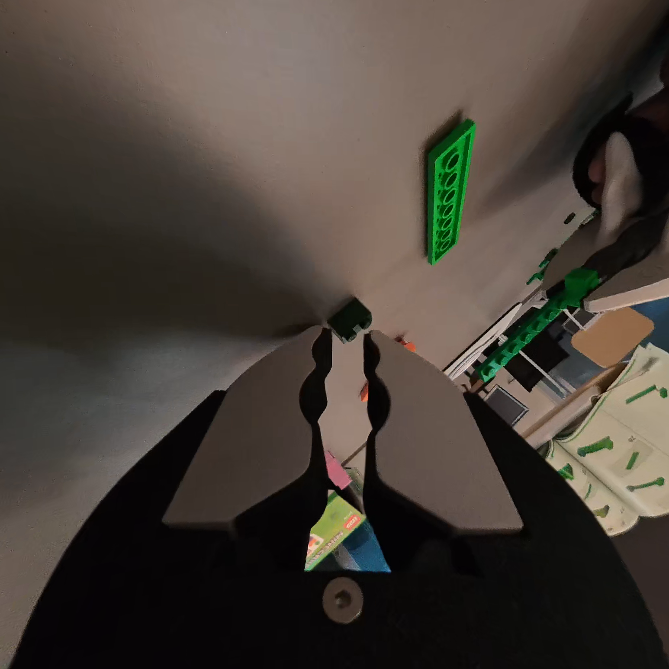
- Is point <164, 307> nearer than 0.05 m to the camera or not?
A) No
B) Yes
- A)
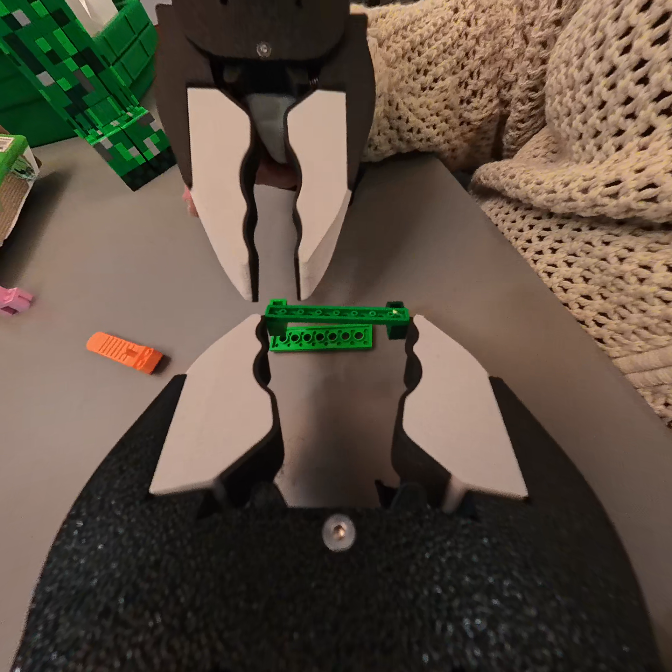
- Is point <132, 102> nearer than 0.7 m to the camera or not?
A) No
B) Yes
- B)
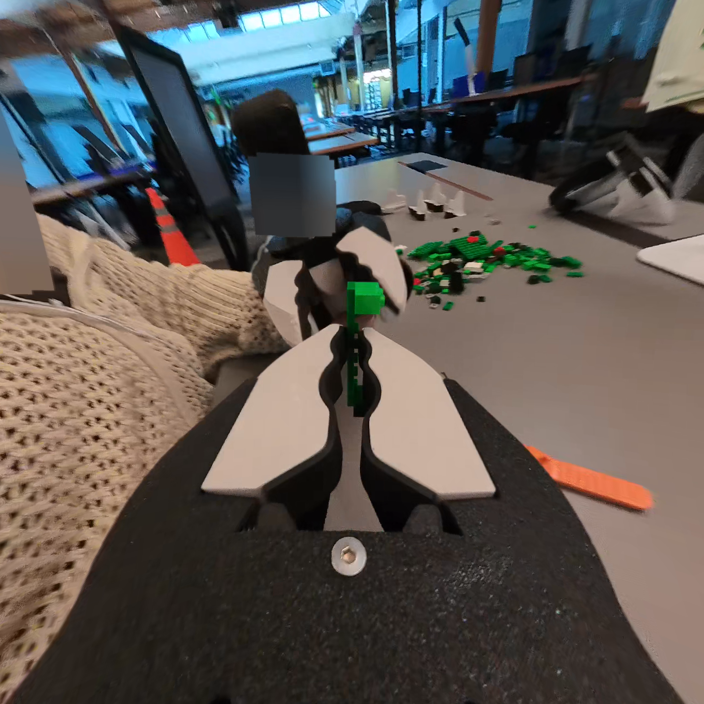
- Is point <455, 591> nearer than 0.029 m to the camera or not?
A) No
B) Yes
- A)
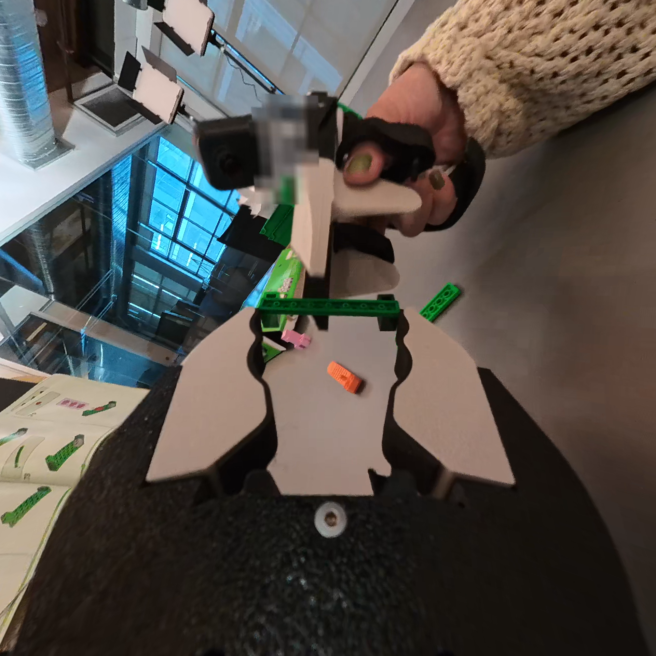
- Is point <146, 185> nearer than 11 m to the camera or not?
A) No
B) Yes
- B)
